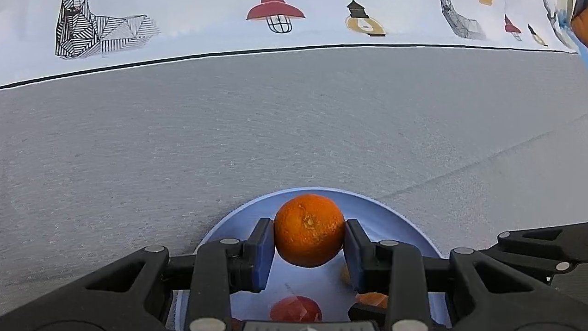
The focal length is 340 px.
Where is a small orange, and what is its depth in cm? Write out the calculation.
Pixel: (309, 223)
Edges: (307, 267), (310, 194)
Size in the image = √((310 - 307)² + (267 - 194)²) = 73 px
True size ≈ 3.2 cm
Depth = focal length · true size / size in the image = 340 · 3.2 / 73 = 14.9 cm
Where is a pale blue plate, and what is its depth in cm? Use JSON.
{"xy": [322, 284], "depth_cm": 22.8}
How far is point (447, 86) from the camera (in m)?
0.452
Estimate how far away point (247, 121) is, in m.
0.310
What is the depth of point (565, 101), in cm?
58.4
